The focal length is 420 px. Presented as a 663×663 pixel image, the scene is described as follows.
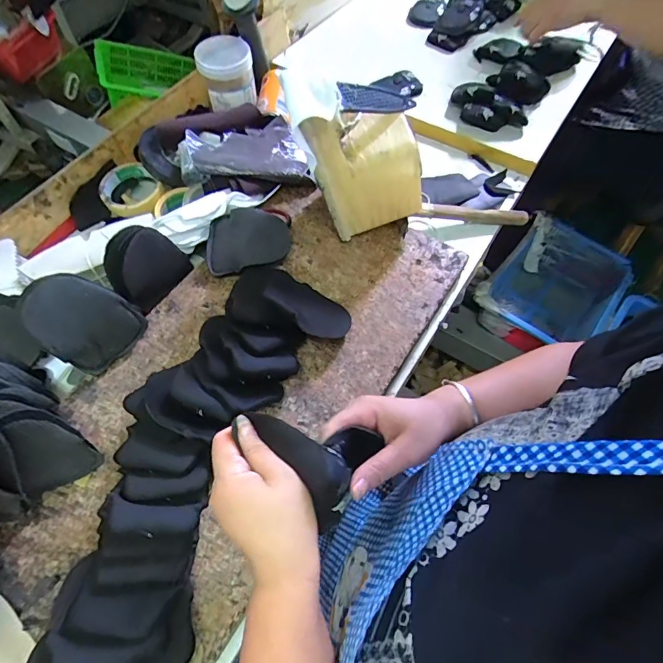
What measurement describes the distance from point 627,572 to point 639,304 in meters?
1.050

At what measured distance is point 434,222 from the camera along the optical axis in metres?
0.630

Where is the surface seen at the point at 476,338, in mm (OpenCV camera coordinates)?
(378, 18, 1089)

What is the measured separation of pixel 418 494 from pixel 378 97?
16.09 inches

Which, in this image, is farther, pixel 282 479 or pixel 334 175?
pixel 334 175

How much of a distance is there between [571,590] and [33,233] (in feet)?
2.274

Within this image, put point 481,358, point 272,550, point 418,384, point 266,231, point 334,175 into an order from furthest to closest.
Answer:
point 418,384 → point 481,358 → point 266,231 → point 334,175 → point 272,550

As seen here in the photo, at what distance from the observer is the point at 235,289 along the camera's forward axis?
19.32 inches

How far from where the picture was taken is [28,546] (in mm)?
395

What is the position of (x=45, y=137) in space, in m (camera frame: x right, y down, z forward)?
(-1.123, -0.761, 1.642)

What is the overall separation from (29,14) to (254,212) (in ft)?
5.091

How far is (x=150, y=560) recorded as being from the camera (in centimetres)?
34.1

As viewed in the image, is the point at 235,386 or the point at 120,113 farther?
the point at 120,113

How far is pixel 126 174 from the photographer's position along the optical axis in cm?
64.5

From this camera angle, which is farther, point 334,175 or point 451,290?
point 451,290

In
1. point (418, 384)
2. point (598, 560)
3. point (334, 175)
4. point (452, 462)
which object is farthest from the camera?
point (418, 384)

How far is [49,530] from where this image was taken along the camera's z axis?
40.2 cm

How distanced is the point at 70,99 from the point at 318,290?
70.81 inches

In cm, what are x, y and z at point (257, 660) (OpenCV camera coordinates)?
(-4.5, 20.0, 25.4)

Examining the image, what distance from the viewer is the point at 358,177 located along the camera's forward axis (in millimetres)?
475

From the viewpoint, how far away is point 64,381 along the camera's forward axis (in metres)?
0.504

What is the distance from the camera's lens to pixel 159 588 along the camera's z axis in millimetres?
340

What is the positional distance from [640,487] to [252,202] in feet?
1.736
